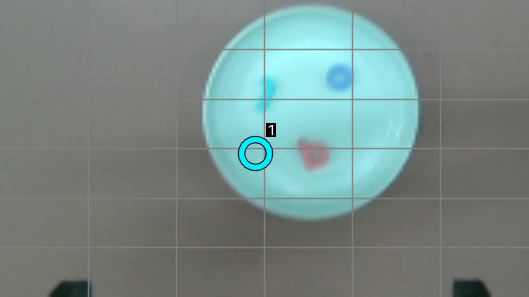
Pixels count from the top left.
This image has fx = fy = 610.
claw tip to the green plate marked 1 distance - 413 millimetres
